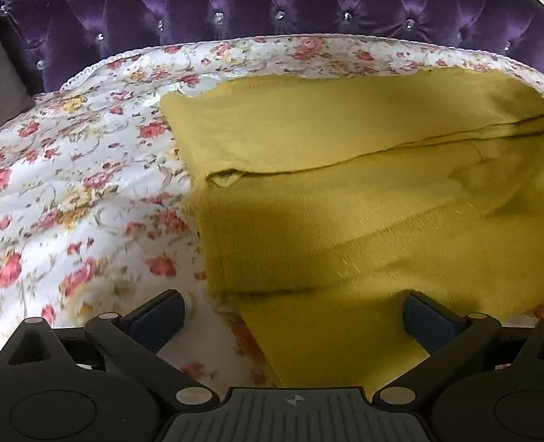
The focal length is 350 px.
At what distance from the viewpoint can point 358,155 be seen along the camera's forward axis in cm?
21.9

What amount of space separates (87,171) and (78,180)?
11 millimetres

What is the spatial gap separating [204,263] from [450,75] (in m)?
0.351

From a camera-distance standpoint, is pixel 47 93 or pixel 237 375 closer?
pixel 237 375

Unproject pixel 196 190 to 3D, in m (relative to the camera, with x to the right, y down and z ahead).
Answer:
(-0.043, -0.017, 0.192)

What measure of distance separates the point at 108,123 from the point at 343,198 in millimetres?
232

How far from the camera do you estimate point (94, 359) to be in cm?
8.6

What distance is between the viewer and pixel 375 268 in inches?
5.81

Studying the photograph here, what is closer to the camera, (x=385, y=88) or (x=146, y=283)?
(x=146, y=283)

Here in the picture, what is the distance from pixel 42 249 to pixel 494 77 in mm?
489

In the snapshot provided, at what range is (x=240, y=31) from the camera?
45.4cm

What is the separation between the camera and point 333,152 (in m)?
0.219

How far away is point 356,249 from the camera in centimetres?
15.4

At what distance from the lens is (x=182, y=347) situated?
0.133 meters

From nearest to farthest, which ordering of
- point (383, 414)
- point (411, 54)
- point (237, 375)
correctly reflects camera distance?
point (383, 414), point (237, 375), point (411, 54)

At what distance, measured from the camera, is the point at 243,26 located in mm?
450

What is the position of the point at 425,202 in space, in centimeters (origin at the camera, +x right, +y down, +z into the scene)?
(8.4, -1.0, 17.8)

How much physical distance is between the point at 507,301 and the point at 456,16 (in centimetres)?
46.8

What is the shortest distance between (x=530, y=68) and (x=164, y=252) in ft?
1.928

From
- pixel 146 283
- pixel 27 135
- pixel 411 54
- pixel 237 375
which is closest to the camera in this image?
pixel 237 375

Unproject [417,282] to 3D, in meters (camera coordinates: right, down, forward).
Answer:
(0.064, 0.028, 0.141)

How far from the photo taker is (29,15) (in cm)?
35.7

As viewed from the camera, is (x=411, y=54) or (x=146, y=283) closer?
(x=146, y=283)
